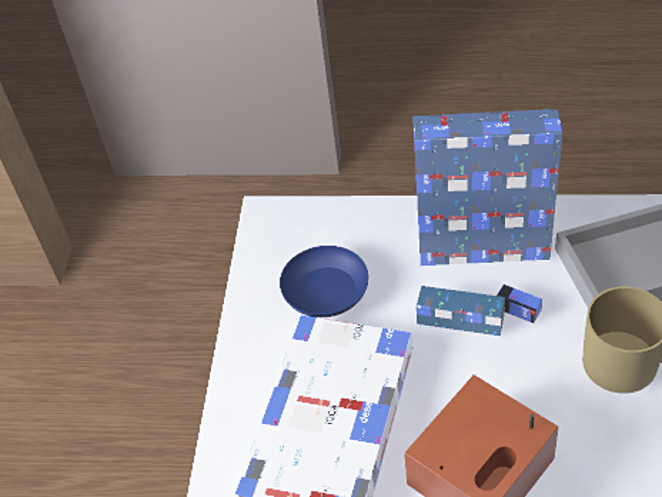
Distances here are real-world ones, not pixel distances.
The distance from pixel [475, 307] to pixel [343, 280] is 19.0 centimetres.
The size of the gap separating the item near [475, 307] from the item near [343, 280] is 7.0 centimetres.
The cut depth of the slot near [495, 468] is 4.4 centimetres.
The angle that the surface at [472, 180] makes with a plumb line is 0°.
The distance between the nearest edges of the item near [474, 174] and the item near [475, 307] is 6.4 centimetres.
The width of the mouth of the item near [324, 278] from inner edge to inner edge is 11.4 centimetres.
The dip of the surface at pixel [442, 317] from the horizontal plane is 89°.
